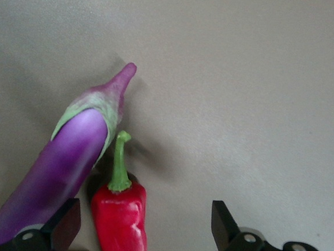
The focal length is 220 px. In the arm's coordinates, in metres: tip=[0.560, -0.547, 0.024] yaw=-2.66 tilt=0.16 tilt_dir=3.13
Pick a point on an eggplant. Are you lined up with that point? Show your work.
Eggplant: pixel (61, 172)
Spot straight below the gripper: (145, 210)
Gap right in the image: about -0.052 m
Gap up in the image: about 0.041 m
Image right, in the arm's axes = (cos(yaw), sin(yaw)) = (cos(-2.66), sin(-2.66)) = (-0.886, -0.463)
Image up, in the arm's axes = (-sin(yaw), cos(yaw)) = (0.463, -0.886)
Move = gap right * image right + gap up * image up = -0.052 * (-0.886, -0.463) + 0.041 * (0.463, -0.886) = (0.065, -0.012) m
Target = tip + move = (0.560, -0.547) + (0.065, -0.012) = (0.625, -0.559) m
Length of the move = sqrt(0.065^2 + (-0.012)^2) = 0.066 m
Lined up (within 0.02 m)? 0.066 >= 0.02, so no
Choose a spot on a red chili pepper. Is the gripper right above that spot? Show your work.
Red chili pepper: pixel (121, 224)
Spot straight below the gripper: (145, 210)
Gap right in the image: about -0.018 m
Gap up in the image: about -0.007 m
Image right, in the arm's axes = (cos(yaw), sin(yaw)) = (cos(-2.66), sin(-2.66)) = (-0.886, -0.463)
Image up, in the arm's axes = (-sin(yaw), cos(yaw)) = (0.463, -0.886)
Move = gap right * image right + gap up * image up = -0.018 * (-0.886, -0.463) + (-0.007) * (0.463, -0.886) = (0.013, 0.015) m
Target = tip + move = (0.560, -0.547) + (0.013, 0.015) = (0.573, -0.532) m
Length of the move = sqrt(0.013^2 + 0.015^2) = 0.01985 m
Lined up (within 0.02 m)? 0.01985 < 0.02, so yes
